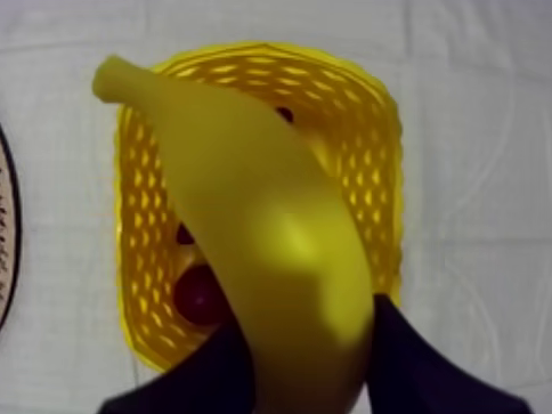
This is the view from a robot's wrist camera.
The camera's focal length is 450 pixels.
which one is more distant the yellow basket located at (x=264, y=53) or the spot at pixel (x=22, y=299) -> the spot at pixel (x=22, y=299)
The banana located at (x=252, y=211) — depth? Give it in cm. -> 9.4 cm
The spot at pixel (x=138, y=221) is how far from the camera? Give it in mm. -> 281 mm
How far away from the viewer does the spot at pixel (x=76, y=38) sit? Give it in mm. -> 351 mm
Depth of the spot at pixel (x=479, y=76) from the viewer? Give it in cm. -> 38.4 cm
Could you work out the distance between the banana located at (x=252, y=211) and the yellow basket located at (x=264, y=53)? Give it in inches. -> 7.9 in
